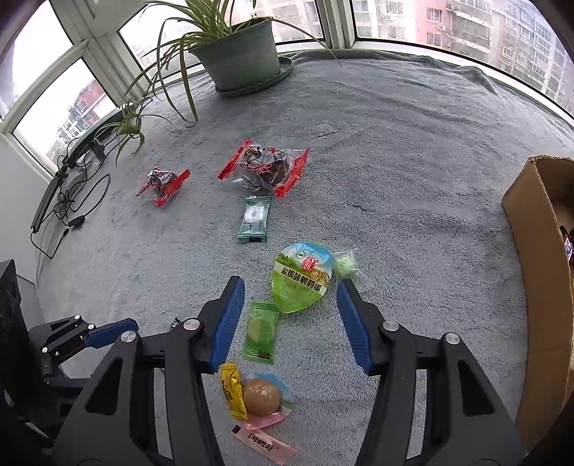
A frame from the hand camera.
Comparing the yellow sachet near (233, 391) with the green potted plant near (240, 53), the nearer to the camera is the yellow sachet.
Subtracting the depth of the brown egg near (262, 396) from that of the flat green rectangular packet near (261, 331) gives 3.1 cm.
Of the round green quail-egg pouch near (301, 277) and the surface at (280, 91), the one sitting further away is the surface at (280, 91).
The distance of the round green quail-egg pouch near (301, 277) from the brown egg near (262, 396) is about 8.8 cm.
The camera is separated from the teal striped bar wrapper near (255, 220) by 19.0 cm.
